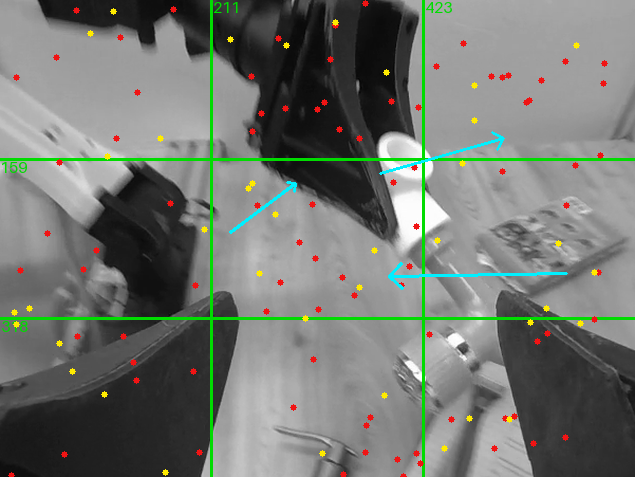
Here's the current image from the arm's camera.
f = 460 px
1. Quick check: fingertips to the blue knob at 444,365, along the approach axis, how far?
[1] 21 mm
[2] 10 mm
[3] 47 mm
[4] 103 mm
[1] 21 mm
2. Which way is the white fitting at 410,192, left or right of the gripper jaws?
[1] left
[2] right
[2] right
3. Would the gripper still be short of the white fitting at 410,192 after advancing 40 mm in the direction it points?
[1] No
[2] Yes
[2] Yes
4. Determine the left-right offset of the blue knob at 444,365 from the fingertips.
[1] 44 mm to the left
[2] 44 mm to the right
[2] 44 mm to the right
